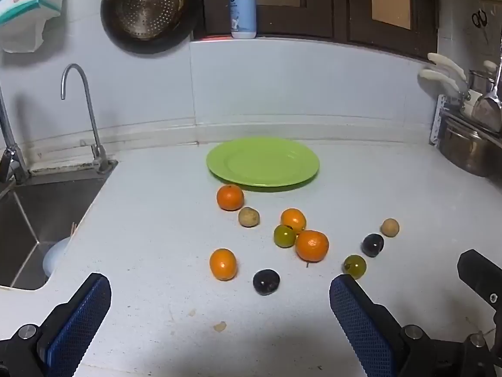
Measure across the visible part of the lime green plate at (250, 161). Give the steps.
Actual size ~ 21.8 cm
Opposite edges: (206, 162), (319, 162)
Size in the image = 319 - 206 = 113 px
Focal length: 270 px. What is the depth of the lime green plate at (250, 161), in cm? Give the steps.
Depth = focal length * actual size / size in the image = 270 * 21.8 / 113 = 52.1 cm
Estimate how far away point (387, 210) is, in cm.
37.7
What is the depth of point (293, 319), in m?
0.239
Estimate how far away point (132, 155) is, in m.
0.607
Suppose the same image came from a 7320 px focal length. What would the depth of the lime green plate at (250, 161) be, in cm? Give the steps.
Depth = focal length * actual size / size in the image = 7320 * 21.8 / 113 = 1412.2 cm
